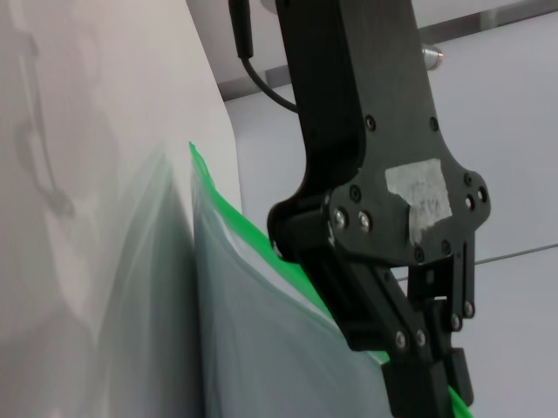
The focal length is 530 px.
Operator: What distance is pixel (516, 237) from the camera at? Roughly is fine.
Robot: 53 centimetres
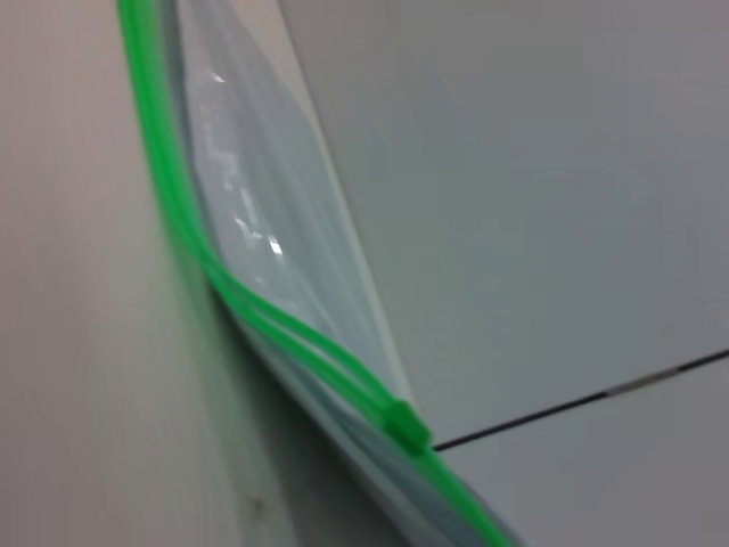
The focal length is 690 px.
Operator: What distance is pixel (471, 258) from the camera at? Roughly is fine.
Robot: 44 centimetres
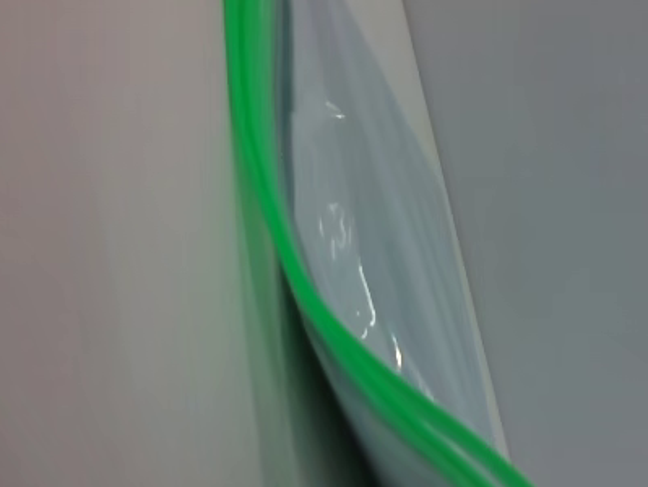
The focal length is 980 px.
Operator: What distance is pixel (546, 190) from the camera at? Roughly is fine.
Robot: 46 centimetres
